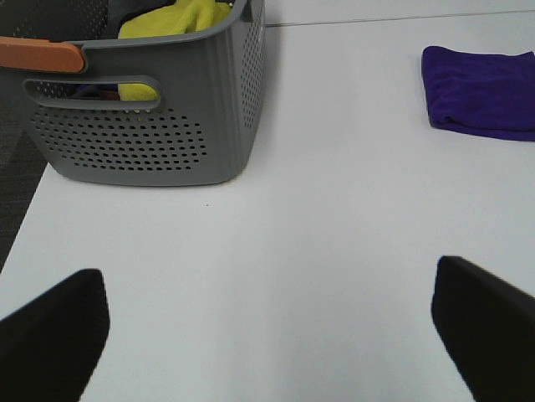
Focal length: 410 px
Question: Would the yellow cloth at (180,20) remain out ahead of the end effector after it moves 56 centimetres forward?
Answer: no

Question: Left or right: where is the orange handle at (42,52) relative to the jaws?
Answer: left

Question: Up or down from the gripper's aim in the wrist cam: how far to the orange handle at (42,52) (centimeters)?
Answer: up: 5.2 centimetres

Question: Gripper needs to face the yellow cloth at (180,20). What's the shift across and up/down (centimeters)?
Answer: left: 9.3 centimetres; up: 7.7 centimetres

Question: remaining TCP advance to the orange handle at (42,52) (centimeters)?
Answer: 24.1 centimetres

